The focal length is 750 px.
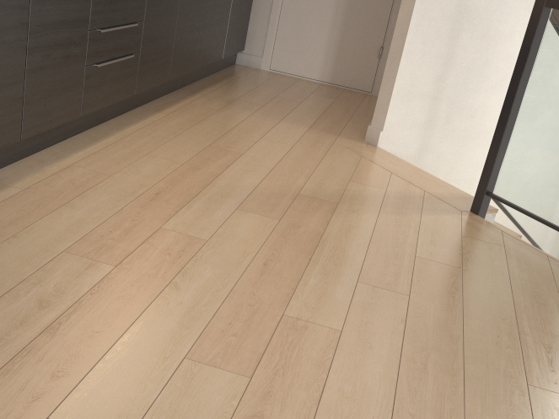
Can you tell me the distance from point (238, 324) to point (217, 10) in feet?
10.9

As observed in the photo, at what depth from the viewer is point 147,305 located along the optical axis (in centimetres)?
211

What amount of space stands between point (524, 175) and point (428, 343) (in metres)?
1.36

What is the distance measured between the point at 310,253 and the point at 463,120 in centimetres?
229

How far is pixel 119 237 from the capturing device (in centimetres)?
250

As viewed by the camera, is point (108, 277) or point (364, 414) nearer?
point (364, 414)

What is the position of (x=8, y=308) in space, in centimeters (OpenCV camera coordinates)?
(-72, 26, 196)

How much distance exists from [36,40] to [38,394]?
1611 millimetres

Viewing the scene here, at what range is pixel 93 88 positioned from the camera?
3403 mm

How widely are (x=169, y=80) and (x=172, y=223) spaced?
6.20ft

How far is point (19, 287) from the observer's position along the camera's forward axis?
2064 millimetres

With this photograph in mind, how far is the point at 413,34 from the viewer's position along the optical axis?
4148mm

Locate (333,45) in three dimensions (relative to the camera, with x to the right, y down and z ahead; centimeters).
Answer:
(41, -126, 581)

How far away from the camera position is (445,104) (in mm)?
4496

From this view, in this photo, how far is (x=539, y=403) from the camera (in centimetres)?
204

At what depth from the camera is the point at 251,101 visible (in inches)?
190

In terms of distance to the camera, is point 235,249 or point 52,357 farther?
point 235,249

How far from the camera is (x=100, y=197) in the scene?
2.80 meters

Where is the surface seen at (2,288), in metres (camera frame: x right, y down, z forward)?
(-0.77, 0.22, 2.04)

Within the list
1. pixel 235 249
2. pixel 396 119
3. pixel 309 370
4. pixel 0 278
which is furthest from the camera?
pixel 396 119

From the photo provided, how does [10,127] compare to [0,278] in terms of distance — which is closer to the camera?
[0,278]

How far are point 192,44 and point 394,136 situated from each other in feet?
4.51

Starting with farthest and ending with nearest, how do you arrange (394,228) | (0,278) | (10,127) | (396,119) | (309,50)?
(309,50) > (396,119) > (394,228) > (10,127) > (0,278)
